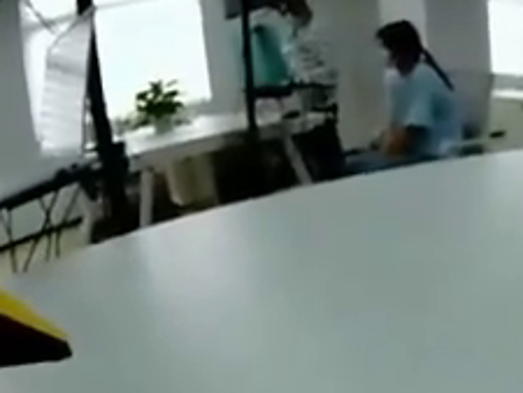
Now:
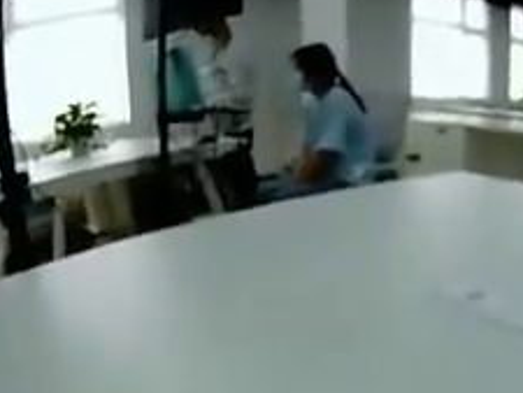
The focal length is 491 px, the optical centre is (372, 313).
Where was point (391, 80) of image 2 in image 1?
[472, 57]
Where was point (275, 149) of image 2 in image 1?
[360, 125]
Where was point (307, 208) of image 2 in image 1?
[401, 178]
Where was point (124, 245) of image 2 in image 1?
[218, 212]
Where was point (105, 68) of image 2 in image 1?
[183, 48]
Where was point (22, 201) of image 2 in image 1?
[118, 169]
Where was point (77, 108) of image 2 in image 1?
[158, 86]
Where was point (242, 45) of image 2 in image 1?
[323, 23]
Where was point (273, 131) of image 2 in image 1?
[356, 107]
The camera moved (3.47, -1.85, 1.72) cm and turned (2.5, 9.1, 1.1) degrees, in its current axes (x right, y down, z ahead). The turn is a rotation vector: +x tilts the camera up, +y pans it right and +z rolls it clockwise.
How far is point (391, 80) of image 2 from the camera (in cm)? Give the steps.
Match in image 1: (472, 57)
Lens distortion: too large to triangulate
Depth ≈ 357.9 cm
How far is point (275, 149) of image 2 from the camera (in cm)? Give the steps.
Match in image 1: (360, 125)
Lens distortion: too large to triangulate
Depth ≈ 440.5 cm
